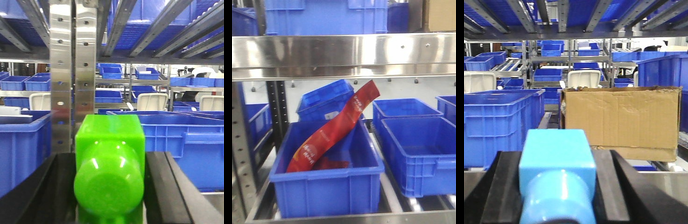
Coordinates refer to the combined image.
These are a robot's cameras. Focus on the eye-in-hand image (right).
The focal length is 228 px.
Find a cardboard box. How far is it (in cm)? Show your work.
Location: (620, 119)
Edge pixels: (564, 118), (679, 125)
Span in the image = √((679 − 564)² + (125 − 118)²) = 115 px
Real span ≈ 28.8 cm
Distance from the camera = focal length × real span / span in the image = 228 × 28.8 / 115 = 57.1 cm
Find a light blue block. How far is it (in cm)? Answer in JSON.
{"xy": [558, 186], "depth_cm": 8.1}
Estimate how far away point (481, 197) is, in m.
0.085
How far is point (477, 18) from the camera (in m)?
1.070
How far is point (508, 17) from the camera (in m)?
1.074
